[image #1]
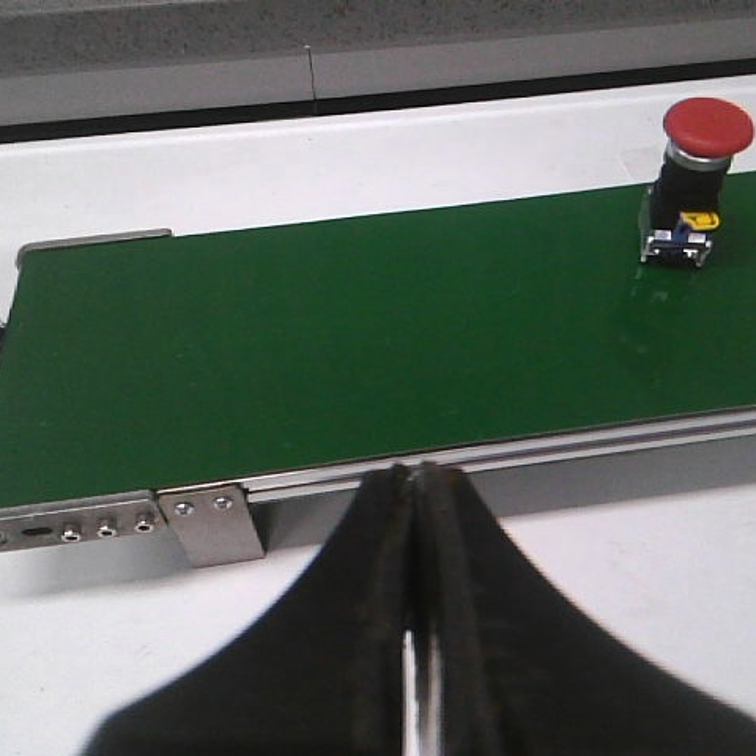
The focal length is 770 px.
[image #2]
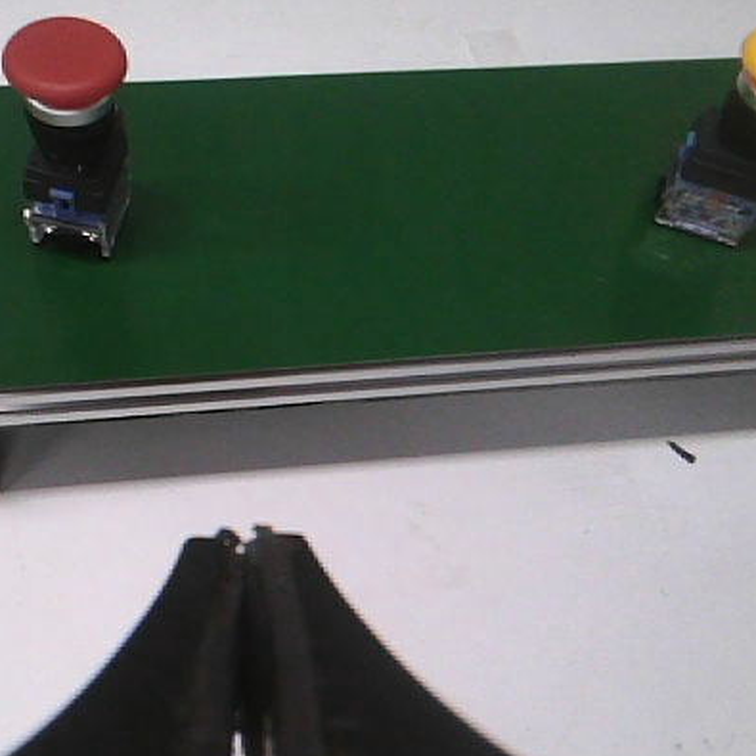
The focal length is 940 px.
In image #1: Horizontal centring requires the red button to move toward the left.
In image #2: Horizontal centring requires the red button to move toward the right.
